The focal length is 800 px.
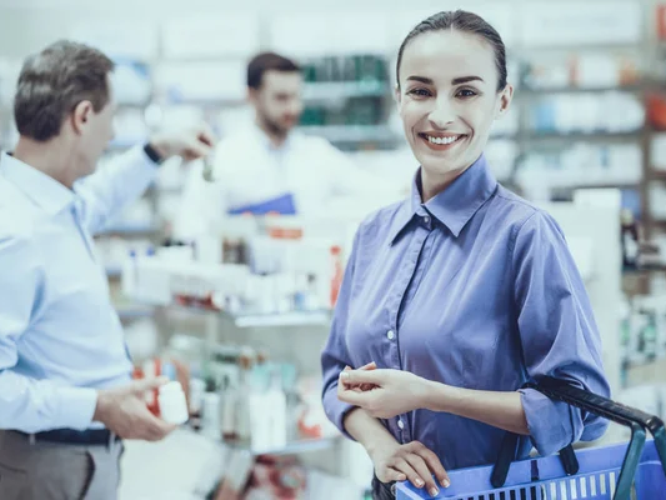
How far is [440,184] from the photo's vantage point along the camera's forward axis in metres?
1.55

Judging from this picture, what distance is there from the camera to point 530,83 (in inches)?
315

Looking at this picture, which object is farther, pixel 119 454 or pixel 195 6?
pixel 195 6

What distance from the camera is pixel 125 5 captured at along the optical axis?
923 centimetres

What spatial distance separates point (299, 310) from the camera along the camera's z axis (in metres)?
2.82

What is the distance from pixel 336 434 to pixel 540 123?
232 inches

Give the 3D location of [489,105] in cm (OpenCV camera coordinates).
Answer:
(28, -26, 143)

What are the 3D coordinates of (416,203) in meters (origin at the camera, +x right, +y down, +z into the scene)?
(0.16, -0.09, 1.58)

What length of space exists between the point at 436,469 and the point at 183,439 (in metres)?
2.55

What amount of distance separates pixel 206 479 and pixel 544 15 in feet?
21.1

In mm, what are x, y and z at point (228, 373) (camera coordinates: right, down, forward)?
(-377, 442, 2887)

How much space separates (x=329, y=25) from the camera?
828cm

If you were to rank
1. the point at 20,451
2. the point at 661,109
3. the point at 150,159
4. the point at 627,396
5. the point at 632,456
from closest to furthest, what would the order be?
the point at 632,456 → the point at 20,451 → the point at 150,159 → the point at 627,396 → the point at 661,109

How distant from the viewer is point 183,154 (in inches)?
102

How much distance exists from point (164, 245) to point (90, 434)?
1384 mm

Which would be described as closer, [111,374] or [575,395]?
[575,395]

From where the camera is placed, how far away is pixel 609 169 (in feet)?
26.4

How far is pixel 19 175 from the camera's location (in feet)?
6.65

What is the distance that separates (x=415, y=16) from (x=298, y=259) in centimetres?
603

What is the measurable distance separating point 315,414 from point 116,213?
1.01 m

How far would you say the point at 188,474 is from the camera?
341 cm

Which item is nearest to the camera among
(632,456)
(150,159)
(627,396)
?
(632,456)

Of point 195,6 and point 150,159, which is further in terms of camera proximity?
point 195,6
